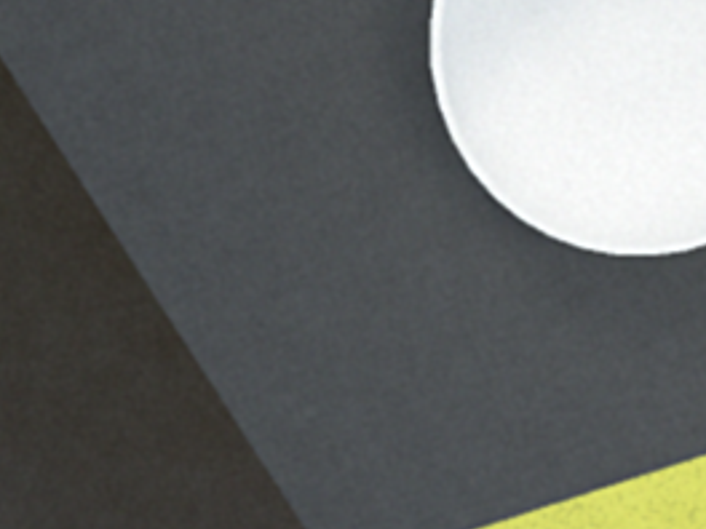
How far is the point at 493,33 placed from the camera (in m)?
0.352

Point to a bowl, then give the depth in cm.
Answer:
(651, 28), 34.7 cm

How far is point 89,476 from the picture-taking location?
0.819 metres

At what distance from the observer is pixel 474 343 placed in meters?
0.416

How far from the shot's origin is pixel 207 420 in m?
1.018

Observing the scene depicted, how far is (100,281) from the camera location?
0.916 meters

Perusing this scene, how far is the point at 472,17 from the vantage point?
34.5cm

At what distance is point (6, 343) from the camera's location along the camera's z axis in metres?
0.779
